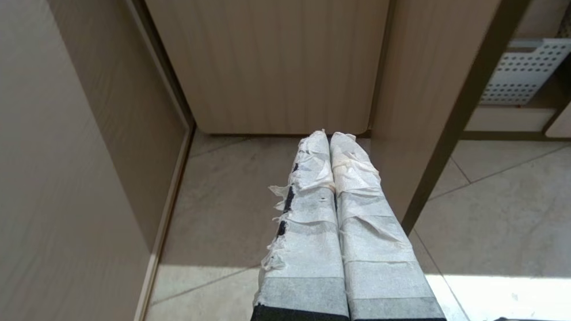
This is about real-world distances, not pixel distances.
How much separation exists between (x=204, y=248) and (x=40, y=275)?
15.17 inches

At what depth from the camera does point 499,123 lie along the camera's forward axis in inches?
35.32

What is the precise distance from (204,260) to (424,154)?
24.81 inches

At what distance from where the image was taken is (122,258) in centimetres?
68.9

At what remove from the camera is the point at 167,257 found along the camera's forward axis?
833 millimetres

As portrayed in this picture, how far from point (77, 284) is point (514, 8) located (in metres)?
0.626

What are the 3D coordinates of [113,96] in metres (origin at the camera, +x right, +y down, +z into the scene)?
(-0.293, -0.108, 0.647)

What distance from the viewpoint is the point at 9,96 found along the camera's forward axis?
432mm

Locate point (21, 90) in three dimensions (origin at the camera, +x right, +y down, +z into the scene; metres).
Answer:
(-0.312, -0.083, 0.449)

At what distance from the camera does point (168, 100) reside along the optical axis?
2.906ft

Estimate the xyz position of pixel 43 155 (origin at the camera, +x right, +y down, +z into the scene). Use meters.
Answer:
(-0.311, -0.006, 0.486)

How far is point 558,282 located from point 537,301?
6.8cm

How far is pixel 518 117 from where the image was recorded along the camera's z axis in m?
0.876

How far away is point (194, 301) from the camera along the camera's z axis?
0.774 m

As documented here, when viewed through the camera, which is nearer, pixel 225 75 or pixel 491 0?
pixel 491 0

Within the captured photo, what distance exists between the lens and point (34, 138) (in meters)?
0.470

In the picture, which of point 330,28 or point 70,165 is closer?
point 70,165

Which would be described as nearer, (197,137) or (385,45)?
(385,45)

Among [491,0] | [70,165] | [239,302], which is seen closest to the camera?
[491,0]

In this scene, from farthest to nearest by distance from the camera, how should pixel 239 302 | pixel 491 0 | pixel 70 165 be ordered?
pixel 239 302
pixel 70 165
pixel 491 0

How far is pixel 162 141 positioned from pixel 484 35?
75.7cm

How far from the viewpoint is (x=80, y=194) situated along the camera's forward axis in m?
0.563

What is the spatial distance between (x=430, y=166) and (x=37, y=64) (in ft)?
1.561
